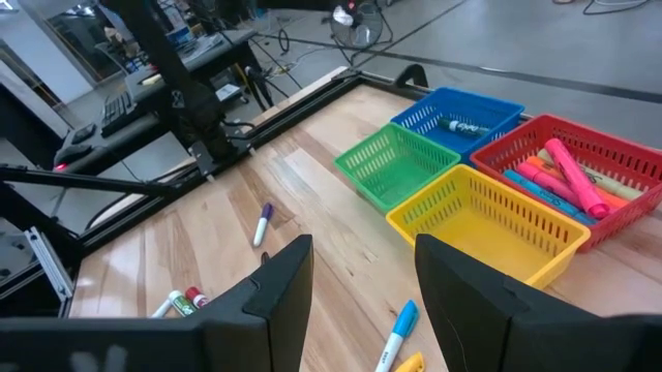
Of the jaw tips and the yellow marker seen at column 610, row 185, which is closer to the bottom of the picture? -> the jaw tips
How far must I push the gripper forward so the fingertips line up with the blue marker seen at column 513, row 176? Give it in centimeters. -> 27.6 cm
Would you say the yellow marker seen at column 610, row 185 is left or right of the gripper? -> right
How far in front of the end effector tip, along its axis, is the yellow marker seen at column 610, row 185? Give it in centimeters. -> 22.0 cm
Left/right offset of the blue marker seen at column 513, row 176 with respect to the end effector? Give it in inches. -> 8.0 in right
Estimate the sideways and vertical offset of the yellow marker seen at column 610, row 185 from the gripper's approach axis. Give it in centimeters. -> 27.1 cm right, 6.0 cm down
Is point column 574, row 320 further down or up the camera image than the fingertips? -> down
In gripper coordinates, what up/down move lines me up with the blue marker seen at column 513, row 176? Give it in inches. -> 2.7 in down
